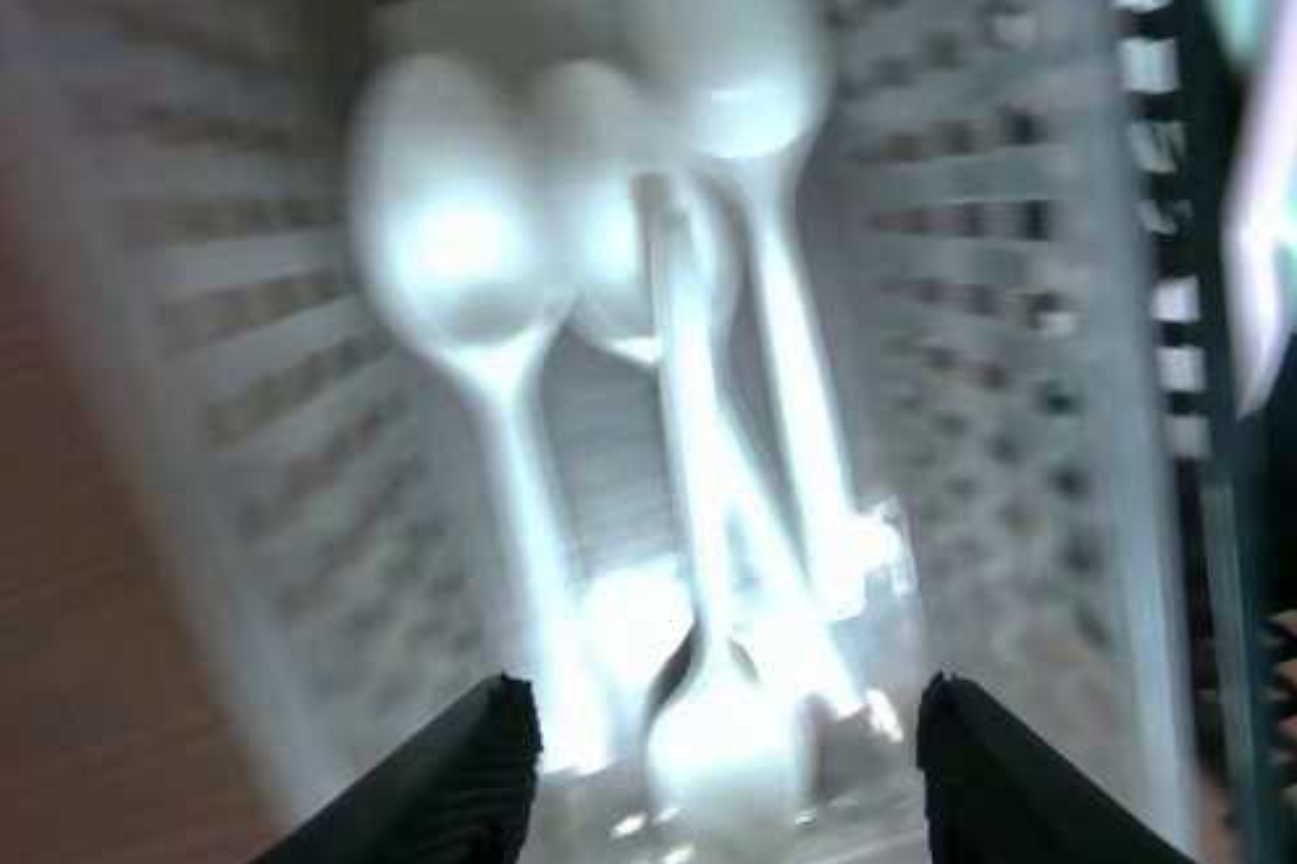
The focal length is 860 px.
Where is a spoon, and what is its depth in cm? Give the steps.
Location: (468, 290)
Edge pixels: (398, 61), (611, 746)
Size in the image = sqrt((611 - 398)^2 + (746 - 61)^2) = 717 px
True size ≈ 16.5 cm
Distance = focal length * true size / size in the image = 860 * 16.5 / 717 = 19.8 cm
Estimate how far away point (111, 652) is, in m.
0.190
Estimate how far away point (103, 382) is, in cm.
17.7
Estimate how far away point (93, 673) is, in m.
0.191
